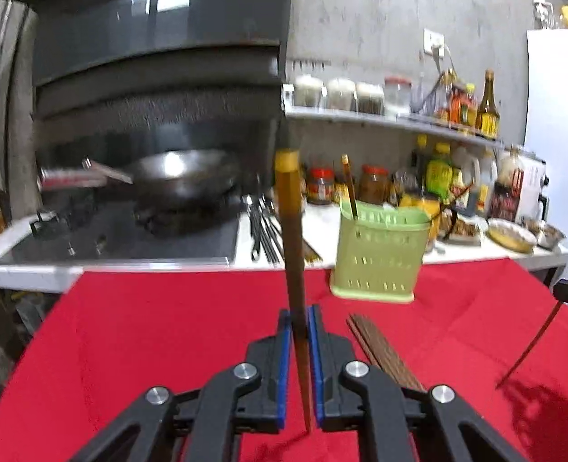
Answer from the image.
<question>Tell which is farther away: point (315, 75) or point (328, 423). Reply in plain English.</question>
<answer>My answer is point (315, 75).</answer>
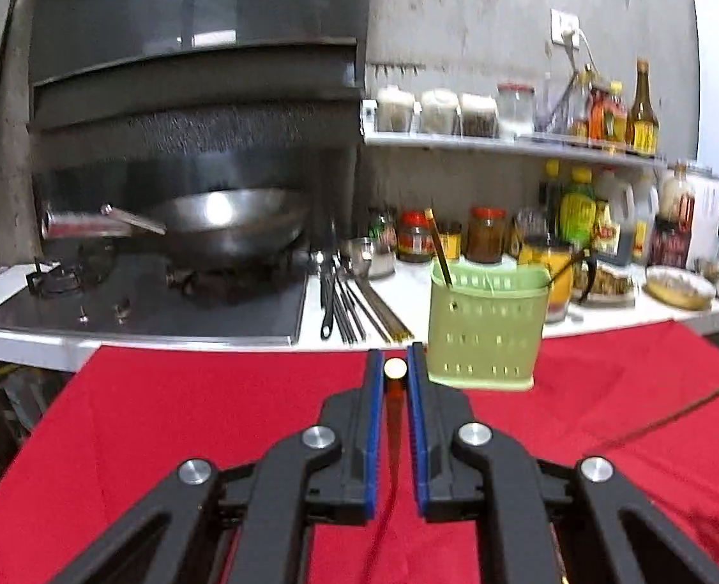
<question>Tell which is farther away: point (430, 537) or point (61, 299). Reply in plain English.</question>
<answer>My answer is point (61, 299).</answer>
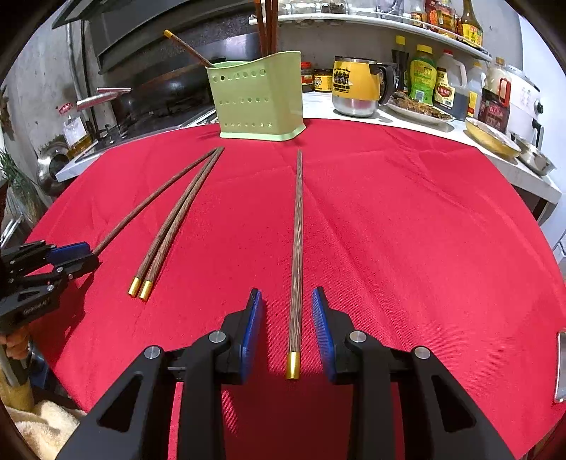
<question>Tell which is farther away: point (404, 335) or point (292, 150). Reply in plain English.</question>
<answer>My answer is point (292, 150).</answer>
